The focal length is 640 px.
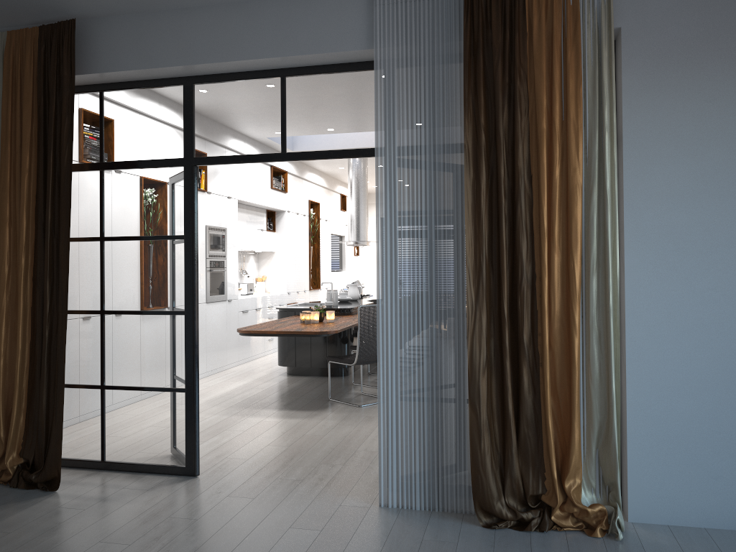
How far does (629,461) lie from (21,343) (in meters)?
3.80

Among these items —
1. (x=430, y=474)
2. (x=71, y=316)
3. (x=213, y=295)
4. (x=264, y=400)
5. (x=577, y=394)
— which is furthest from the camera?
(x=213, y=295)

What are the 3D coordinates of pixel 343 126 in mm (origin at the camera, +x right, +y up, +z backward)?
(-159, 848, -4078)

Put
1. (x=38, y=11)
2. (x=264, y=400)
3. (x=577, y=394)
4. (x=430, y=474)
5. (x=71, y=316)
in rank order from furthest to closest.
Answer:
(x=264, y=400)
(x=71, y=316)
(x=38, y=11)
(x=430, y=474)
(x=577, y=394)

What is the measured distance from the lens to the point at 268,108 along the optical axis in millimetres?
4193

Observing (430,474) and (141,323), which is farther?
(141,323)

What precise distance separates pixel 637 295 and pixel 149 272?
3106 mm

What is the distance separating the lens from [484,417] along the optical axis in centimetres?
343

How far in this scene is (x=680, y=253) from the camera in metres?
3.42

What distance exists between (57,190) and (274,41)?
173 cm

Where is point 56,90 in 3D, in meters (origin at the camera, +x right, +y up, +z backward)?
(-2.05, 1.11, -4.20)

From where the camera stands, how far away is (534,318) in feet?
11.5

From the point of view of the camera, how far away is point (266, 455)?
4757mm

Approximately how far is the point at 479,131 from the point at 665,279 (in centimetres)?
128

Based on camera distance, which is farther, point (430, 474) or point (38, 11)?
point (38, 11)

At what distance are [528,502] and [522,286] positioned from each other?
1153 mm

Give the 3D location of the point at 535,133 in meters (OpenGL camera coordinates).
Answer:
(0.93, 0.70, -3.53)

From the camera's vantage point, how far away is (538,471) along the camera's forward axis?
3.43m

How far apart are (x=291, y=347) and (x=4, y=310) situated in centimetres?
420

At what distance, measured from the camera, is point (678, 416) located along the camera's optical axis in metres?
3.41

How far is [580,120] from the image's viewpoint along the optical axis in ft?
11.3

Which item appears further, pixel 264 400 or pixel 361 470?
pixel 264 400

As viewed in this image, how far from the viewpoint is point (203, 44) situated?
13.3 feet
